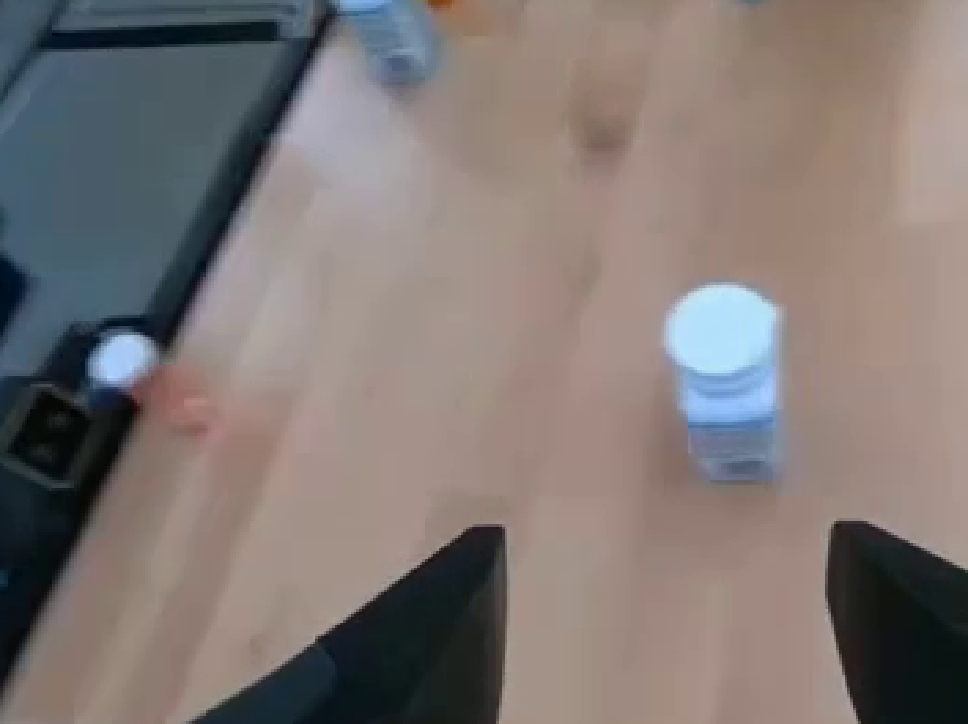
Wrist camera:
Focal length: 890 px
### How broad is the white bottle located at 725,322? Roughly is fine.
36 mm.

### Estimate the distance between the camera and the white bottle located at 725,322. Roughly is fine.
321 mm.

